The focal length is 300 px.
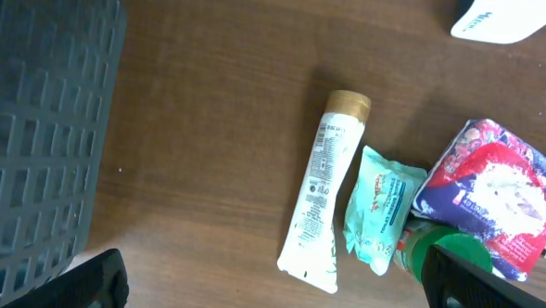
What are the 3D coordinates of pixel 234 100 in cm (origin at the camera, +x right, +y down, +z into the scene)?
(-4.7, -6.4, 36.6)

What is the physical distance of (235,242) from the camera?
0.359 m

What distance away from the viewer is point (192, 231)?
35.9 cm

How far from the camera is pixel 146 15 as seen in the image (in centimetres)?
37.0

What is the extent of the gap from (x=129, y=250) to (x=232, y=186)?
0.144 m

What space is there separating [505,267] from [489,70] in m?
0.234

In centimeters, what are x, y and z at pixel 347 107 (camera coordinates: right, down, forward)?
(7.9, -5.0, 32.1)

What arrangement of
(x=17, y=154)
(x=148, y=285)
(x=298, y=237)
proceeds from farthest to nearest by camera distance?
(x=148, y=285)
(x=298, y=237)
(x=17, y=154)

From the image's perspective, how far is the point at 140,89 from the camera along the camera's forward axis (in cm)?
36.5

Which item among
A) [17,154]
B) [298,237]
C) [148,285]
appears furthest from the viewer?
[148,285]

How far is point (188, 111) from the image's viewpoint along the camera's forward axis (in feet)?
1.198

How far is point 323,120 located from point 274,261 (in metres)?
0.176

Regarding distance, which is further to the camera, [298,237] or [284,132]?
[284,132]

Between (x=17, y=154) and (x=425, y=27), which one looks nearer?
(x=17, y=154)

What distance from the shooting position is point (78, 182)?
30.7cm

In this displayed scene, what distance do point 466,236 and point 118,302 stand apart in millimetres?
297

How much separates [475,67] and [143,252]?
1.529ft

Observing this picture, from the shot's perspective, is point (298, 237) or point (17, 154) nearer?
point (17, 154)

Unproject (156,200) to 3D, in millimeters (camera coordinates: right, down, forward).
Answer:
(-140, 56, 360)

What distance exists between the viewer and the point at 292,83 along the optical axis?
368mm

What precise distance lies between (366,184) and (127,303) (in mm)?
314

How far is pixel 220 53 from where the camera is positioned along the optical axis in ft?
1.210

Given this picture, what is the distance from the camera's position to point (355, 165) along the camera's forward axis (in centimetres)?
36.5
